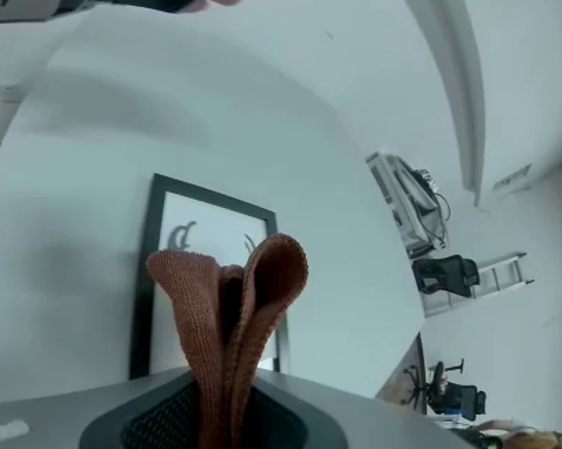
Straight-line distance, point x=66, y=329 to point x=70, y=230 in centimetres? Number only.

7.6

Straight-line distance, point x=351, y=230 to point x=186, y=238 in centimetres? Number only.

36.0

Straight-line distance, point x=152, y=145 to point x=134, y=321 in centimetres? Number only.

18.6

Estimate the camera's range to point x=351, y=230. Answer in centimetres. Number only.

44.6

point x=70, y=230 vs point x=152, y=145, which is further away

point x=152, y=145

